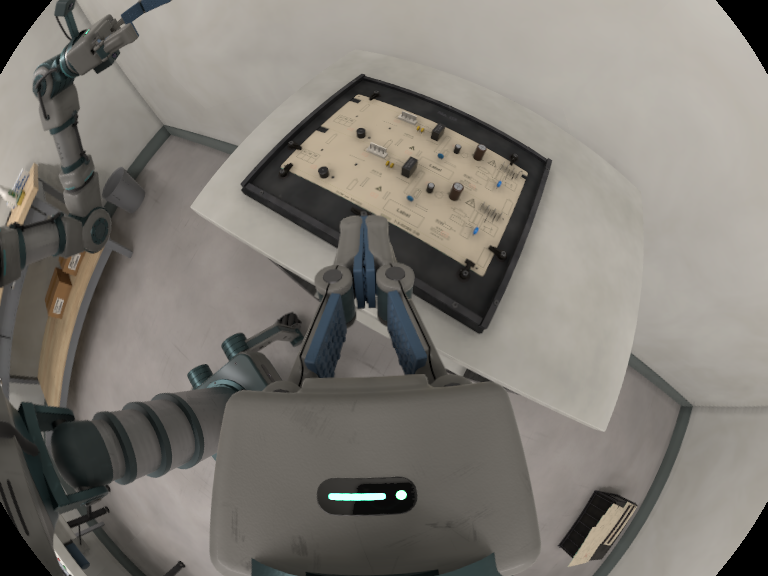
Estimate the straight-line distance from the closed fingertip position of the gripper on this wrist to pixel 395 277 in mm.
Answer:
41

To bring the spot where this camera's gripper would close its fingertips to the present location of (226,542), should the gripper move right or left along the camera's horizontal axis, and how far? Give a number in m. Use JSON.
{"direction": "left", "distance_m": 0.022}

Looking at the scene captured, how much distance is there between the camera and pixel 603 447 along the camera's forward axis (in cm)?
89.2

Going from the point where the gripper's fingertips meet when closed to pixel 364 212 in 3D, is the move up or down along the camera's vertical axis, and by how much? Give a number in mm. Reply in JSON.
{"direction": "up", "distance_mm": 58}

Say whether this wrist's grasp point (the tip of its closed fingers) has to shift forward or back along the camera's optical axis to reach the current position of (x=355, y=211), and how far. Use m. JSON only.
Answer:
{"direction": "forward", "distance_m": 0.134}

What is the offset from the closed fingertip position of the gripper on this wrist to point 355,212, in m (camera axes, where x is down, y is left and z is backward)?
(-0.059, 0.020, -0.134)

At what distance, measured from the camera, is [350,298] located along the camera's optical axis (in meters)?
0.105

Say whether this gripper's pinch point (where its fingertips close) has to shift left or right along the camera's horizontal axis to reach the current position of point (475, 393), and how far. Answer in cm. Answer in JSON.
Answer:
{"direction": "right", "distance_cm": 3.1}

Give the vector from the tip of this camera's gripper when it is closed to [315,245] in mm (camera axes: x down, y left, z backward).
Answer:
(-25, 64, -140)

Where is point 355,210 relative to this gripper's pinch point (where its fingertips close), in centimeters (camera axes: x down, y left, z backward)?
(-6.1, 2.0, -13.2)

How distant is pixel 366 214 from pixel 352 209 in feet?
0.056

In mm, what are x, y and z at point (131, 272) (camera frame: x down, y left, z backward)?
(-95, 1543, -1093)

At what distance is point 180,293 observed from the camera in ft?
3.507

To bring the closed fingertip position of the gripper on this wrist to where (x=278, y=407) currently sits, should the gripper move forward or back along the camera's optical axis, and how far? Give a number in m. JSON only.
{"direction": "back", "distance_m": 0.083}

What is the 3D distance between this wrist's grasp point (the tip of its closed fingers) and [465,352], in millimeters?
169

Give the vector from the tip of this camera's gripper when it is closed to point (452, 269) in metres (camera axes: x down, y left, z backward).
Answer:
(0.001, -0.079, -0.125)

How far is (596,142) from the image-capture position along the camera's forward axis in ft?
1.129

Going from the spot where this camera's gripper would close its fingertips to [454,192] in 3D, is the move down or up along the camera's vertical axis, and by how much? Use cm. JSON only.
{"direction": "up", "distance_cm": 8.2}
